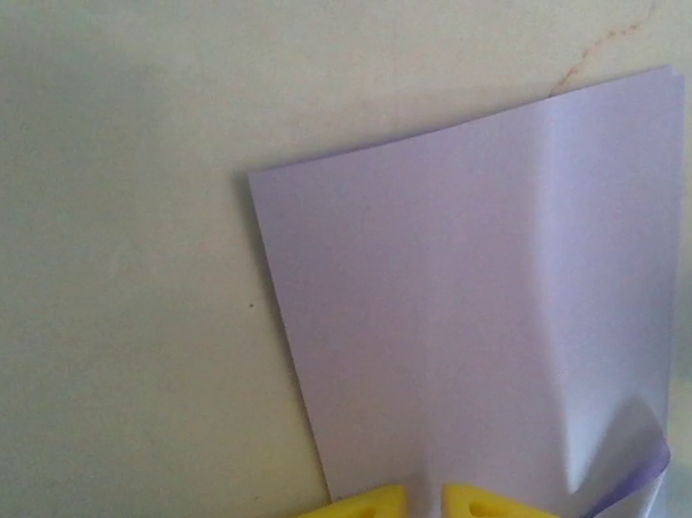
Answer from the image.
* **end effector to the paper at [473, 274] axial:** 16 mm
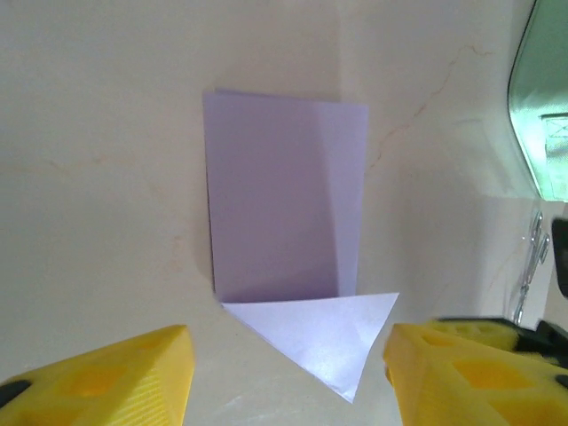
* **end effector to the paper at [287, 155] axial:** 104 mm
